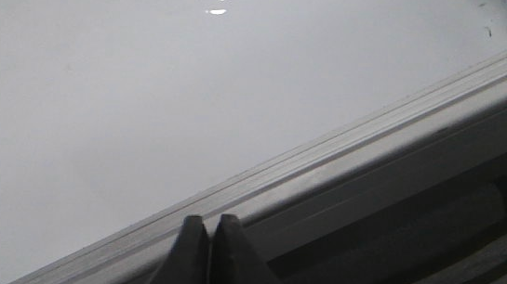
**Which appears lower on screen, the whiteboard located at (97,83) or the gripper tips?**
the gripper tips

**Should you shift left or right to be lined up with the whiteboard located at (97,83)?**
left

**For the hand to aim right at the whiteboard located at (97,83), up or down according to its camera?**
up

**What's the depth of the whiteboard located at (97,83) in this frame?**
about 21.7cm

